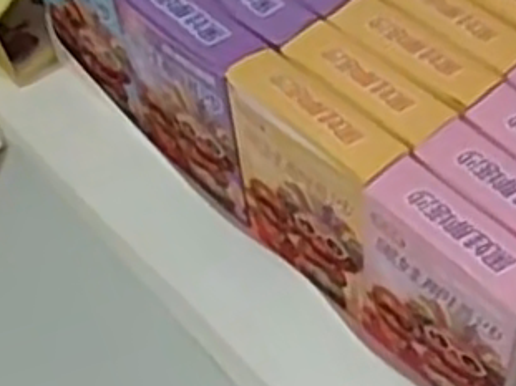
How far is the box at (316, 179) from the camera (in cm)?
37.0
